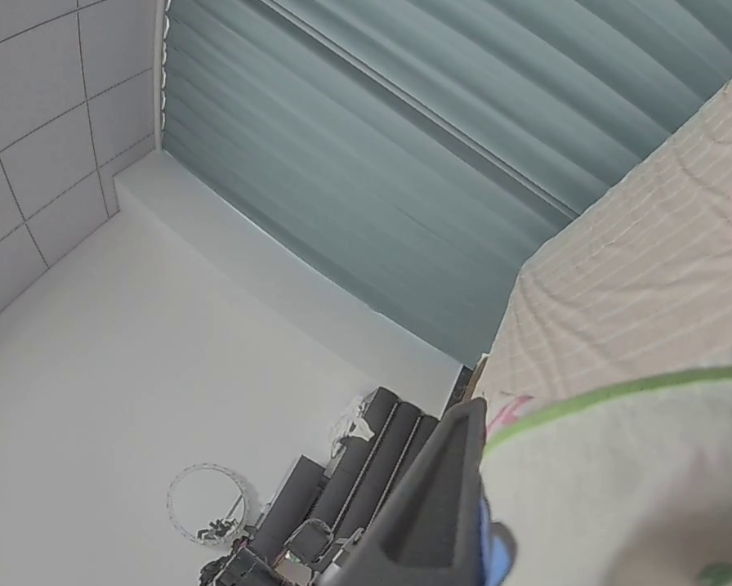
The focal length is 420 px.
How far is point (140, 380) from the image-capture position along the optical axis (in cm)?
281.8

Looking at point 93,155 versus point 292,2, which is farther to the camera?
point 93,155

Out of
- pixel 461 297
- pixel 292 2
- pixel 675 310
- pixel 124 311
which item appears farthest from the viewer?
pixel 124 311

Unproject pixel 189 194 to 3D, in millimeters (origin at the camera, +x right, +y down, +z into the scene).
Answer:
(-1340, -674, 3101)

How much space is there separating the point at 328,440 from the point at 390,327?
2.911 ft

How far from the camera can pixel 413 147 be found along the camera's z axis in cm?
191.6

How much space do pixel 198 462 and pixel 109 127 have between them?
7.123 ft

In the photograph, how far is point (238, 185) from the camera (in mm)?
2930

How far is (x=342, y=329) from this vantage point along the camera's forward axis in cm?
301.9

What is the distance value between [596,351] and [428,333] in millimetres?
2064

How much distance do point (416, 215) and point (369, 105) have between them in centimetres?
64.3

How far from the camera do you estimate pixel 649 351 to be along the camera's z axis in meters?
0.73

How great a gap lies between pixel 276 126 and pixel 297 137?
0.16 m

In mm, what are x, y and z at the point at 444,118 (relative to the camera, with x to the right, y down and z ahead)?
(324, -753, 1721)

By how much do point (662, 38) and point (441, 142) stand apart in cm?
104.9

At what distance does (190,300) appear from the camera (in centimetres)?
308.4

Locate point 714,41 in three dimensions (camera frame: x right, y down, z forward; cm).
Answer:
(114.5, -80.2, 91.6)

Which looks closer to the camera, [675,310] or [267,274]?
[675,310]

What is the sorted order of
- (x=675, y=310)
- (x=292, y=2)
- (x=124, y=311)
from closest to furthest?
(x=675, y=310), (x=292, y=2), (x=124, y=311)

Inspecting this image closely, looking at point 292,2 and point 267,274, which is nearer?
point 292,2

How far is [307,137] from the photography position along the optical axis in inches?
88.23

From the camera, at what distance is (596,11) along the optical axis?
3.537ft

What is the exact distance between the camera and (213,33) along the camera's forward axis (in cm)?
207.4
